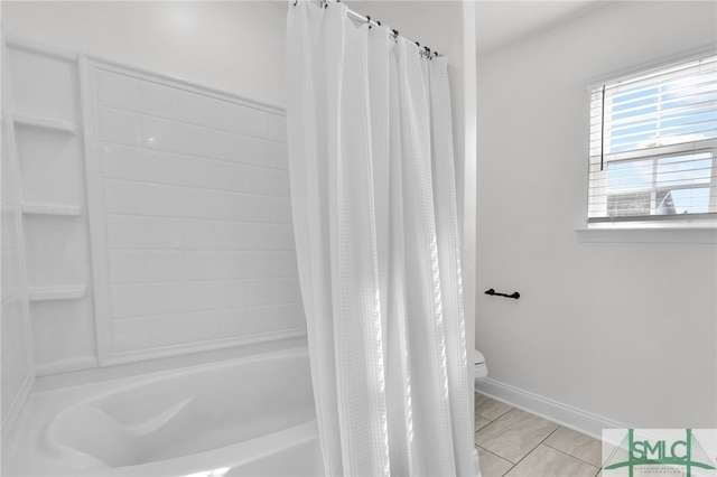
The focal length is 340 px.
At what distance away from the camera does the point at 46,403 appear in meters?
1.24

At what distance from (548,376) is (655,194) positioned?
48.0 inches

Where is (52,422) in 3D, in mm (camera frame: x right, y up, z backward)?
(-980, -590, -1076)

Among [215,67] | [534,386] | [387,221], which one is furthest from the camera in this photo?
[534,386]

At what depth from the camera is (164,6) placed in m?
1.63

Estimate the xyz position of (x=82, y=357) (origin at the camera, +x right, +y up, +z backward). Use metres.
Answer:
(-1.15, -0.50, -1.40)

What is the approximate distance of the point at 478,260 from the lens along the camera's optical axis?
2.49 metres

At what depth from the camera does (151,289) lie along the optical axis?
155 cm

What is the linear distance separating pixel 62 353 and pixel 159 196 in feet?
2.45

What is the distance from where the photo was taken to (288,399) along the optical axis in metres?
1.75

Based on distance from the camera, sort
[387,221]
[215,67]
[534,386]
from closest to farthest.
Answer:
[387,221], [215,67], [534,386]

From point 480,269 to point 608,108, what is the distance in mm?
1242

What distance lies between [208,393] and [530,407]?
6.42 ft

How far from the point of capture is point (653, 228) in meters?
1.72

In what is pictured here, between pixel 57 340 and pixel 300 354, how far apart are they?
41.0 inches

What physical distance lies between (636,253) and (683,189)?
1.22 feet

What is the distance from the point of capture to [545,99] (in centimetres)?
212

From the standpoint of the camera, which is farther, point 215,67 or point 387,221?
point 215,67

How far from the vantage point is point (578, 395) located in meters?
2.00

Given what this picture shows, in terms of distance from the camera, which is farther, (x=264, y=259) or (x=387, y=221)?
(x=264, y=259)

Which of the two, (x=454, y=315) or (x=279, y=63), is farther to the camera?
(x=279, y=63)

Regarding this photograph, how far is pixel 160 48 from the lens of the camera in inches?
64.1

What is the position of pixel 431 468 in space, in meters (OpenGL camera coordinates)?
(0.28, -0.88, -1.29)
